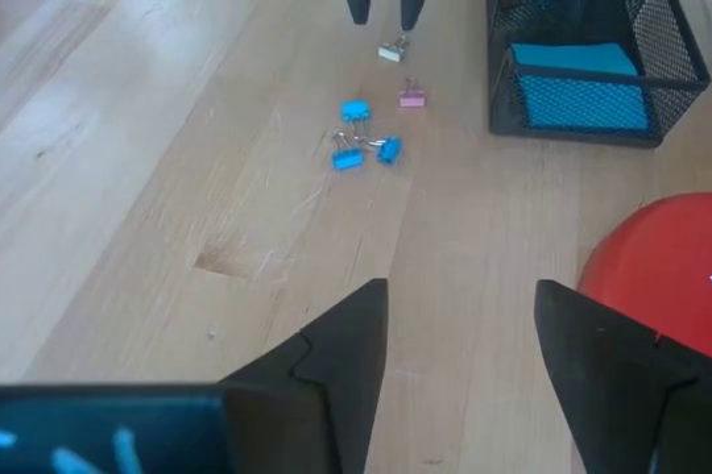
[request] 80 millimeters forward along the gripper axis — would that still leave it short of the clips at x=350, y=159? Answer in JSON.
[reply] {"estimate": true}
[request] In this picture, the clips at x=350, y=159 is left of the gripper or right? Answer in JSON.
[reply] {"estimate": "left"}
